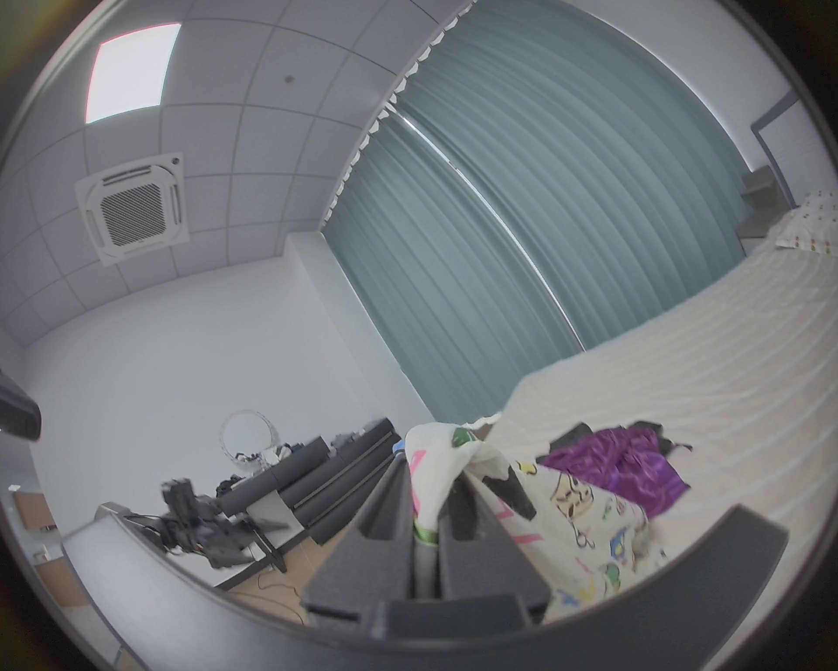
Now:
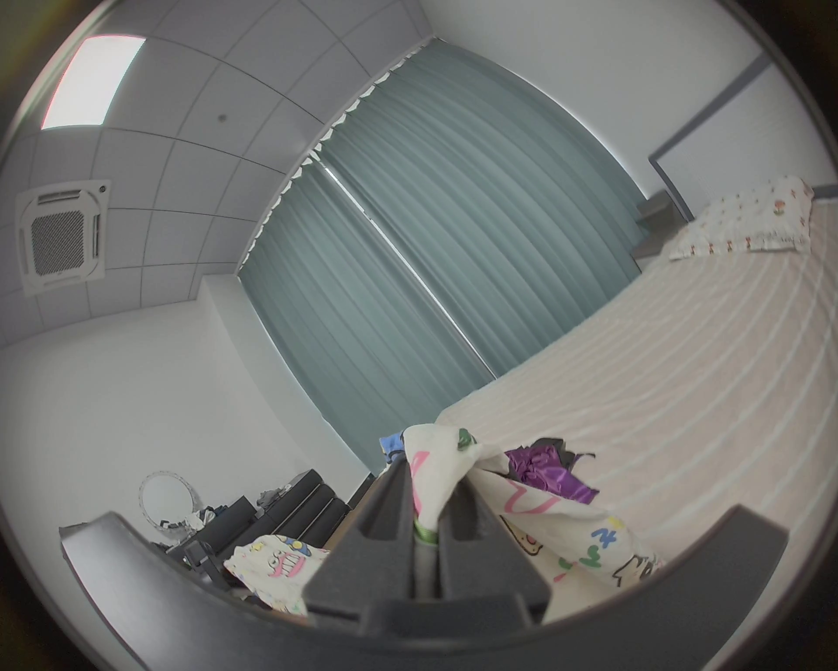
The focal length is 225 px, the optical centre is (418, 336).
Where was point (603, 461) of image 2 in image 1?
[698, 455]
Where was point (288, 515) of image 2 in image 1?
[357, 458]
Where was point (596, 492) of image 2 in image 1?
[688, 487]
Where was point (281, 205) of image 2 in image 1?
[361, 161]
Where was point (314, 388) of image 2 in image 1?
[395, 341]
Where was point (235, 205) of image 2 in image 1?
[314, 165]
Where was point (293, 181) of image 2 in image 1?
[371, 135]
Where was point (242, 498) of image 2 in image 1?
[318, 438]
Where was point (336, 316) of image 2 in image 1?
[421, 271]
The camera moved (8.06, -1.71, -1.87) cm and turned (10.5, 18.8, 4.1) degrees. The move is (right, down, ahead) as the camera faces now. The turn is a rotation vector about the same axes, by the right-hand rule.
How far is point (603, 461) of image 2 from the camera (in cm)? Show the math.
Match in image 1: (698, 455)
Lens distortion: too large to triangulate
Estimated depth ≈ 34.8 cm
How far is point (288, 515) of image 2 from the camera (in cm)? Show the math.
Match in image 1: (357, 458)
Lens distortion: too large to triangulate
Estimated depth ≈ 135.2 cm
